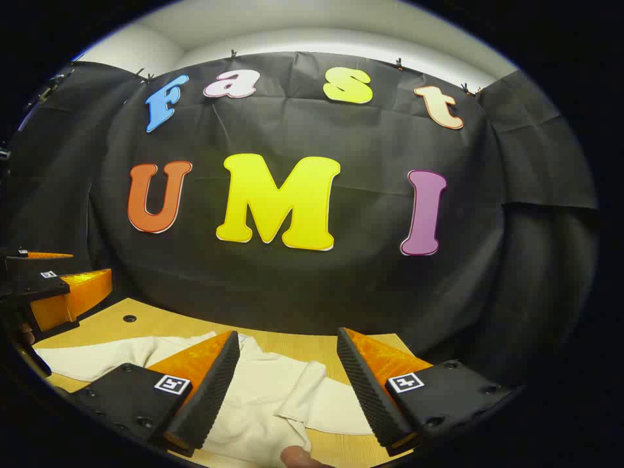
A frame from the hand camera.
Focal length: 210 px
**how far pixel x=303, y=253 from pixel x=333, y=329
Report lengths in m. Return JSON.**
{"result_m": 0.327}

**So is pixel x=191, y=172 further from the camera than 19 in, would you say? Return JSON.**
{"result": true}

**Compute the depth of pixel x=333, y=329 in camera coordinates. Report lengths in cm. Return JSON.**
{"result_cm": 65.7}

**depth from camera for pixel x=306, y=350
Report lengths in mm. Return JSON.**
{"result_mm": 545}

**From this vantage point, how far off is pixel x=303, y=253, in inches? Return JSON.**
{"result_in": 24.7}

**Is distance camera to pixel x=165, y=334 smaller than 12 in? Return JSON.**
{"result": false}

